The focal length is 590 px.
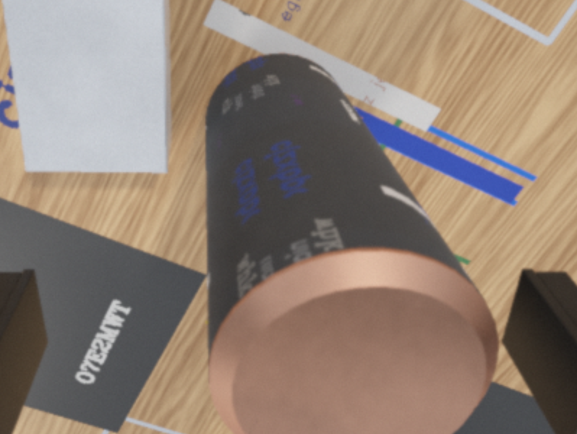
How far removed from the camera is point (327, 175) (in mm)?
121

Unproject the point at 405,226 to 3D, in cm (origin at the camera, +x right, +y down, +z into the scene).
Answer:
(2.1, 0.2, 10.9)

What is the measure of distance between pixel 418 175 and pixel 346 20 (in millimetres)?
71

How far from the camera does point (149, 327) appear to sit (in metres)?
0.265

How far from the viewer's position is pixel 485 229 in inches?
10.25

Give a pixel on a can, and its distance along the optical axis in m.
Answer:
(328, 279), 0.097 m

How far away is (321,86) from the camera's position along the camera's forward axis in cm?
17.9

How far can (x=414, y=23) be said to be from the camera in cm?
21.1

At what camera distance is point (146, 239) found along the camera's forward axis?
0.241m

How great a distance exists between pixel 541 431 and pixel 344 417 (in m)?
0.262

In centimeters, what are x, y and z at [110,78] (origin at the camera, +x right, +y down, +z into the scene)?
(-5.5, -4.3, 17.6)

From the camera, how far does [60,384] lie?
27.5 cm

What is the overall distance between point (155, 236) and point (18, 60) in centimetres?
9.5

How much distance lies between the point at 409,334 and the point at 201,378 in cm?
20.0

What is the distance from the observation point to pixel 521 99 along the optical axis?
0.232 m
